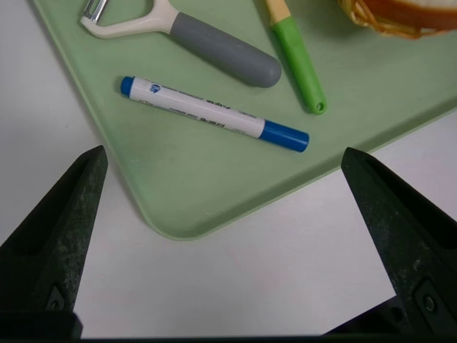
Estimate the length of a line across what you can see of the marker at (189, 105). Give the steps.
Actual size: about 14.7 cm
Endpoints: (119, 83), (308, 143)
Size in pixels = sqrt((308 - 119)^2 + (143 - 83)^2) = 198 px
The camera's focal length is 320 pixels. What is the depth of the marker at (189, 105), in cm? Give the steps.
Depth = focal length * actual size / size in pixels = 320 * 14.7 / 198 = 23.8 cm
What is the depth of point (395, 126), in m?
0.267
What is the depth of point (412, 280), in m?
0.083
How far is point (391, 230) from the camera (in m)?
0.091
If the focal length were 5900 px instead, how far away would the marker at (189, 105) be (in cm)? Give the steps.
Depth = focal length * actual size / size in pixels = 5900 * 14.7 / 198 = 438.0 cm
